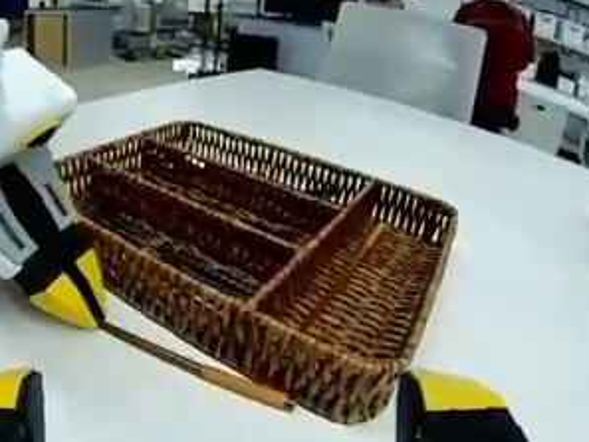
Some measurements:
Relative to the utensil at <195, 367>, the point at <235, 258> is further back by 9.0 cm.
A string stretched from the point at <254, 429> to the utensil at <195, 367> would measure 5.9 cm.
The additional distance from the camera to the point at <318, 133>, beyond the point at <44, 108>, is 53.0 cm.
